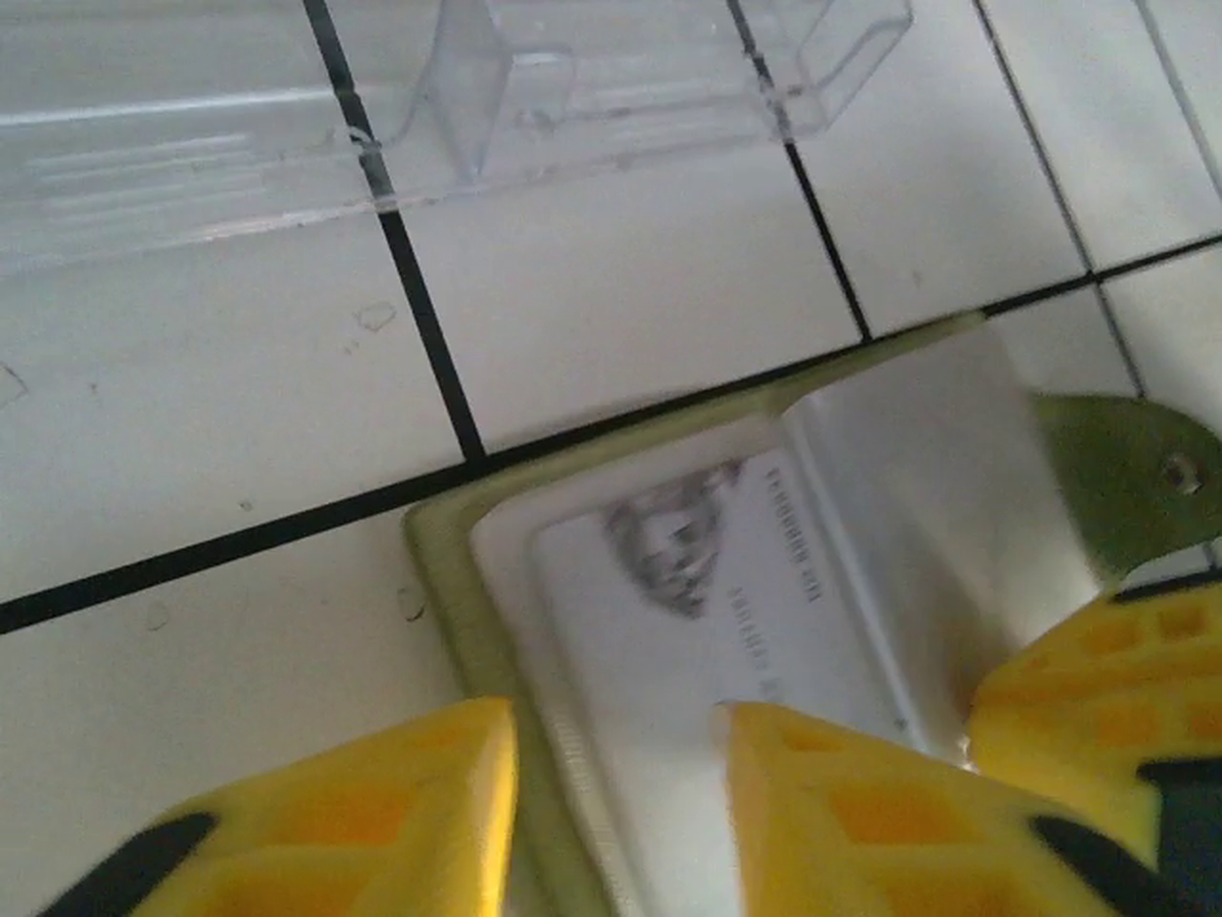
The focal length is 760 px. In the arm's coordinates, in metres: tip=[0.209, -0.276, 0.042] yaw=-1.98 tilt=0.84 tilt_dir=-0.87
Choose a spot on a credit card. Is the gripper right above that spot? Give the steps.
Credit card: at (688, 631)
Going straight down, the gripper lands at: (544, 725)
Error right in the picture ≈ 0.023 m
Error up in the picture ≈ 0.014 m
Picture right, in the arm's axes = (cos(yaw), sin(yaw)) = (cos(-1.98), sin(-1.98)) = (-0.398, -0.917)
Picture up, in the arm's axes = (-sin(yaw), cos(yaw)) = (0.917, -0.398)
Move = error right * picture right + error up * picture up = 0.023 * (-0.398, -0.917) + 0.014 * (0.917, -0.398) = (0.004, -0.027) m
Goal = tip + move = (0.209, -0.276) + (0.004, -0.027) = (0.213, -0.303) m
Distance to move = sqrt(0.004^2 + (-0.027)^2) = 0.027 m
Lined up (within 0.02 m)? 0.027 >= 0.02, so no
